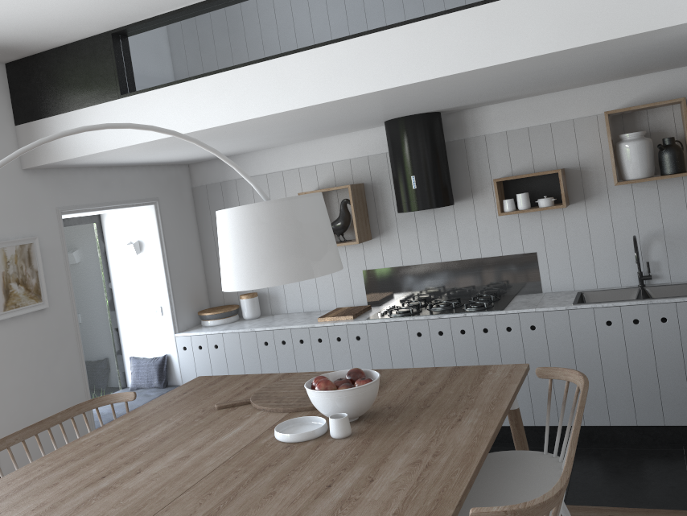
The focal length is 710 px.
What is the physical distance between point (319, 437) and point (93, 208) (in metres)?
3.03

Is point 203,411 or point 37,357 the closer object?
point 203,411

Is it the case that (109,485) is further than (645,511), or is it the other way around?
(645,511)

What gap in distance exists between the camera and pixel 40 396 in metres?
4.47

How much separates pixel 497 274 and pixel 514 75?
1.93 meters

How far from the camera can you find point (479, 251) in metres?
5.37

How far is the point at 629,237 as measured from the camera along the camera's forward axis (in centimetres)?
498

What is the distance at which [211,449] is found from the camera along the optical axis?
9.28 feet

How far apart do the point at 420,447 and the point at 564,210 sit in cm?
302

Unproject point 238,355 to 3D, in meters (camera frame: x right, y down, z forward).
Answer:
(-0.83, 0.76, 5.61)

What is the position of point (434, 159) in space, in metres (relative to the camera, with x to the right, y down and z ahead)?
(0.64, -0.69, 5.04)

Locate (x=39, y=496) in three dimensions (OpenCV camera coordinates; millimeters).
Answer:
(-1106, 867, 2578)

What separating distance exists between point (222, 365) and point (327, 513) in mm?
3667

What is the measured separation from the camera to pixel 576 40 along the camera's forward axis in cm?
316

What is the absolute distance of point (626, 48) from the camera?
136 inches

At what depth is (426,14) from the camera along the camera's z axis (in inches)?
136

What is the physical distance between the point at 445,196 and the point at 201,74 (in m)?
2.02

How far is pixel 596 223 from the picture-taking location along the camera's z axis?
5.04 m

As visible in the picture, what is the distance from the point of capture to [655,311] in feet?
14.6

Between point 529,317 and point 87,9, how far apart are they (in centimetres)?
327

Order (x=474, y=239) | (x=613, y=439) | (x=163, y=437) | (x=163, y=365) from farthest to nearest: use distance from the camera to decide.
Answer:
(x=163, y=365), (x=474, y=239), (x=613, y=439), (x=163, y=437)

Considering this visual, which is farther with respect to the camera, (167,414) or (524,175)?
(524,175)

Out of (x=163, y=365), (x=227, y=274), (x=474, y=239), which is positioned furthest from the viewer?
(x=163, y=365)
